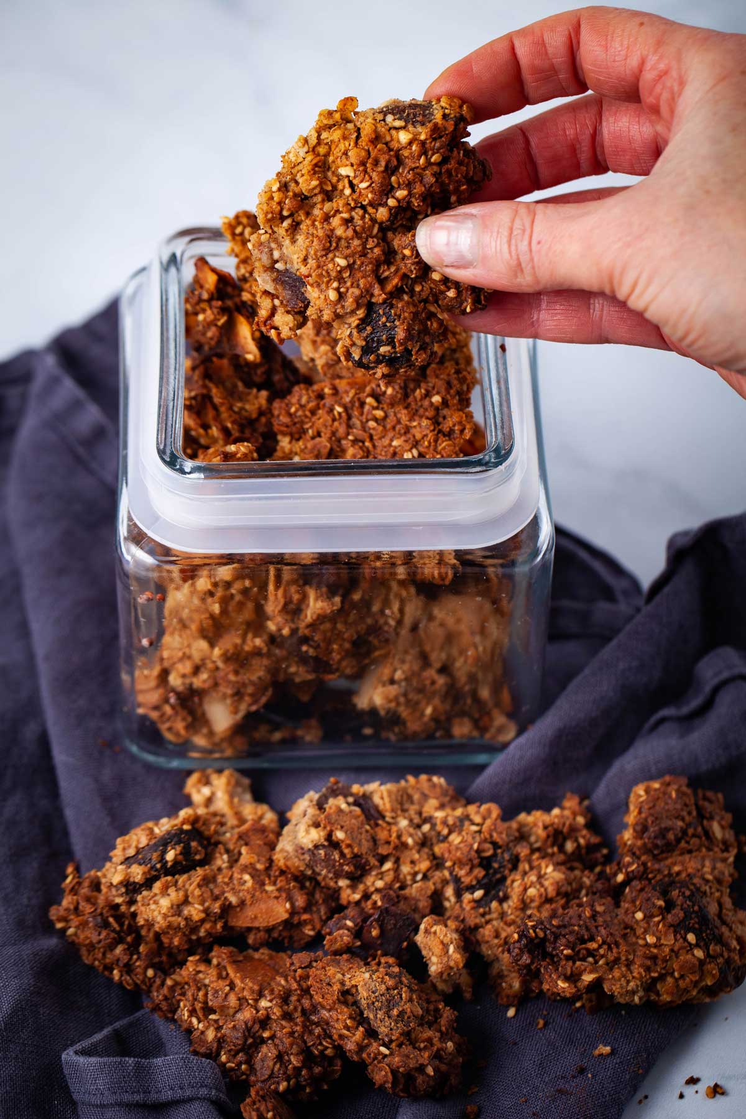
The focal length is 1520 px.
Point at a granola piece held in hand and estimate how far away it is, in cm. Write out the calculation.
Location: (362, 232)
Endpoints: (338, 352), (411, 102)
Span in the image = √((411 - 338)² + (352 - 102)²) = 260 px
Actual span ≈ 6.5 cm
Depth = focal length · actual span / span in the image = 1520 · 6.5 / 260 = 38.0 cm
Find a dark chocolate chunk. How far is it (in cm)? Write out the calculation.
Location: (169, 856)
Endpoints: (127, 888), (204, 838)
Span in the image = √((204 - 127)² + (888 - 838)²) = 92 px
Actual span ≈ 2.4 cm
Depth = focal length · actual span / span in the image = 1520 · 2.4 / 92 = 39.7 cm
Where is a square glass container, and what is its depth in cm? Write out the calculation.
Location: (323, 574)
Endpoints: (122, 462), (538, 690)
Span in the image = √((538 - 122)² + (690 - 462)²) = 474 px
Actual span ≈ 13.0 cm
Depth = focal length · actual span / span in the image = 1520 · 13.0 / 474 = 41.7 cm
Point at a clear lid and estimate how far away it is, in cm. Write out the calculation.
Location: (314, 485)
Endpoints: (123, 408), (536, 505)
Span in the image = √((536 - 123)² + (505 - 408)²) = 424 px
Actual span ≈ 11.2 cm
Depth = focal length · actual span / span in the image = 1520 · 11.2 / 424 = 40.2 cm
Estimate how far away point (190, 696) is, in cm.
43.2
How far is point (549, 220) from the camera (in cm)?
36.2
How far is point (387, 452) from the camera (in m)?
0.404
